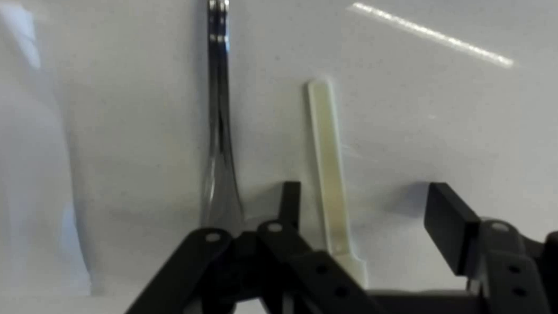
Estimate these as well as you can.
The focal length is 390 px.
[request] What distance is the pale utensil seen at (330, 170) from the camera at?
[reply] 16.2cm.
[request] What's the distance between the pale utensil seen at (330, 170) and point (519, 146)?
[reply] 8.0cm.
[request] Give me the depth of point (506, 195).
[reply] 17.0cm.
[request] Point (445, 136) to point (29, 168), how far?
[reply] 16.5cm.
